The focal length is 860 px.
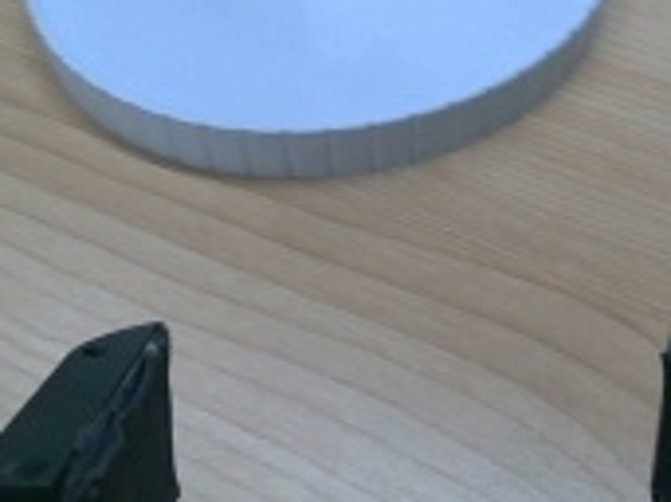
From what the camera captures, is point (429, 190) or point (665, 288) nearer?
point (665, 288)

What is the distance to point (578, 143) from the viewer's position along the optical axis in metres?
0.216

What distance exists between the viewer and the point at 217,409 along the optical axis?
177mm

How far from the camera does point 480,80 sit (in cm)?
21.2

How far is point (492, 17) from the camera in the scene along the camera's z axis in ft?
0.746

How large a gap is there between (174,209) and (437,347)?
75mm

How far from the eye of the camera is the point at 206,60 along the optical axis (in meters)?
0.225

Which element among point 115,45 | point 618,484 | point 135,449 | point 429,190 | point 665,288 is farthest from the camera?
point 115,45

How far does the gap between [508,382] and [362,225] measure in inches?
2.07

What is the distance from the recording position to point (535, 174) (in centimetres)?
21.0

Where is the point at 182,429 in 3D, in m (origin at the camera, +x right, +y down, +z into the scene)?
(-0.032, 0.037, 0.175)

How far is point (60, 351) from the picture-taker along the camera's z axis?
189 mm

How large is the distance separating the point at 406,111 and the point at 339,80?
21mm

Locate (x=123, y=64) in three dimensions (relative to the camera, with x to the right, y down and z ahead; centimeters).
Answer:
(-5.4, -4.7, 22.5)

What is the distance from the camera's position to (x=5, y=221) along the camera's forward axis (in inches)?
8.40

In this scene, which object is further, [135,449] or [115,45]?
[115,45]

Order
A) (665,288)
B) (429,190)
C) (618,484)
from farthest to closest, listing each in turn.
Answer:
1. (429,190)
2. (665,288)
3. (618,484)

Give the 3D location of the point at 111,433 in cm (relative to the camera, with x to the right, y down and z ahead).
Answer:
(-2.1, 1.7, 7.7)

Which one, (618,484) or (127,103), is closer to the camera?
(618,484)

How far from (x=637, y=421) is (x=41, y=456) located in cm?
13.2

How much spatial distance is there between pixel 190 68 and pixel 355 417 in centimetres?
10.3

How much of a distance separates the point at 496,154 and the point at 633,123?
0.120ft

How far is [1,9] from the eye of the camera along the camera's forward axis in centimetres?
26.6
